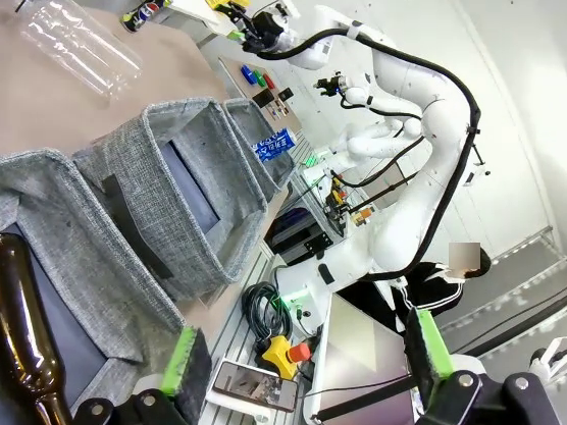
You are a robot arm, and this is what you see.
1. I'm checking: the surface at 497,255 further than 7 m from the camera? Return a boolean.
False
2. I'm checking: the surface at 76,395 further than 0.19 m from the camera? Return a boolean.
True
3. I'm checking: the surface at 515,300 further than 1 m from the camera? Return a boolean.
True
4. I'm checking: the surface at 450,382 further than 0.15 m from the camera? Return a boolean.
False
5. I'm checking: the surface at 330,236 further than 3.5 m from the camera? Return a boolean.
False
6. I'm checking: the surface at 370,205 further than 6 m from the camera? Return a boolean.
False
